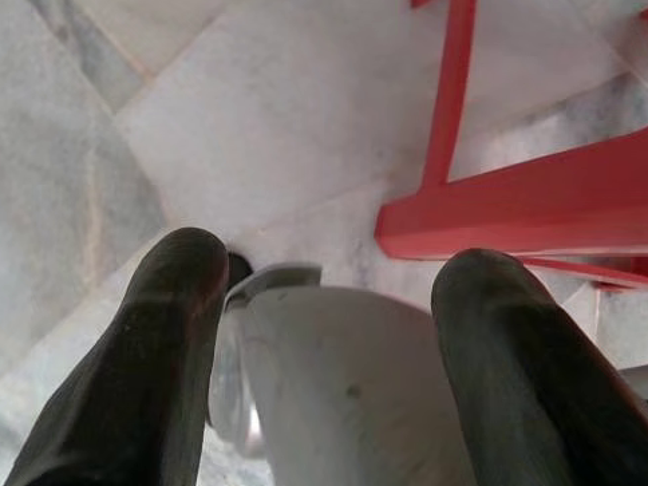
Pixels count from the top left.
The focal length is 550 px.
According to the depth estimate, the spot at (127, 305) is 7.5 cm from the camera.
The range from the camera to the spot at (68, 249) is 58.6 cm.
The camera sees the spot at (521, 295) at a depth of 8.2 cm.
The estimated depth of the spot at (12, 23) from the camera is 57.3 cm.
